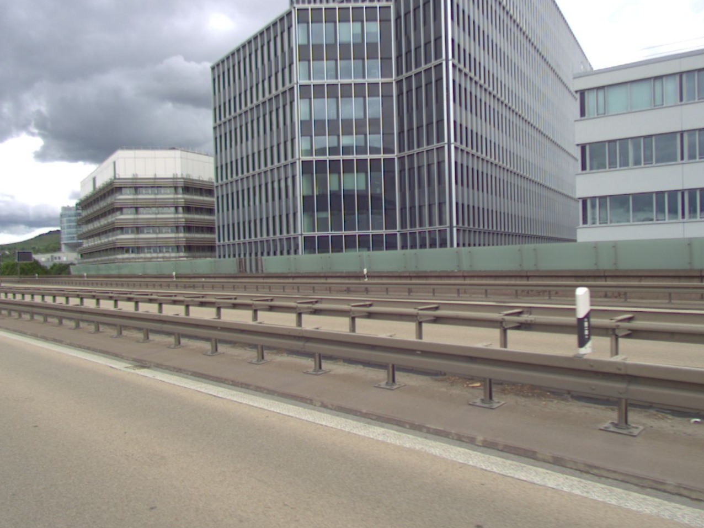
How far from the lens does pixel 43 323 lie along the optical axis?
1603 centimetres

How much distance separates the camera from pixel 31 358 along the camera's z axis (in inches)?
402

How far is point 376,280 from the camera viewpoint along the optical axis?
2758 centimetres

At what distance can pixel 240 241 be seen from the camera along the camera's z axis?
244 feet

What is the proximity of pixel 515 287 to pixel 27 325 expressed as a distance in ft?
54.0

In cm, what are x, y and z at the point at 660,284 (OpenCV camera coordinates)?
(973, 64, 1730)

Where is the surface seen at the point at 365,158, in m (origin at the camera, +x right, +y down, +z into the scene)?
(1.53, -11.77, 63.04)

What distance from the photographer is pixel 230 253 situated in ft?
252

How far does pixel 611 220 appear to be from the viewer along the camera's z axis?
123 ft

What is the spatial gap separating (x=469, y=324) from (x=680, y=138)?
34959 millimetres

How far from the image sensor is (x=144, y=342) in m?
11.5

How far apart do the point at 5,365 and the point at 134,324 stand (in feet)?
7.18

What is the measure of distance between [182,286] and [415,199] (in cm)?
2939

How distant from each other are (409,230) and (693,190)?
30.8m

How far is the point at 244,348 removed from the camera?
9.70 meters

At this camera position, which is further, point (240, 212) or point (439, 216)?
point (240, 212)

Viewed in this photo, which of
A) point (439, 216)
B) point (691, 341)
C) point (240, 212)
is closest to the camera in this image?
point (691, 341)

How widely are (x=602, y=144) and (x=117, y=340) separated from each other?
35.4 m

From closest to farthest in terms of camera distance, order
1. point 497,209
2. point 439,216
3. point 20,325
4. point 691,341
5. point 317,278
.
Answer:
point 691,341, point 20,325, point 317,278, point 439,216, point 497,209

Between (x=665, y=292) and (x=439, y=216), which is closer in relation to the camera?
(x=665, y=292)

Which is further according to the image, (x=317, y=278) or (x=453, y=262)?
(x=317, y=278)

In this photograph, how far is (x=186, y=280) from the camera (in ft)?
137

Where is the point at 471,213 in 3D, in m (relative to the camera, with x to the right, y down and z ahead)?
(13.23, -5.44, 61.05)
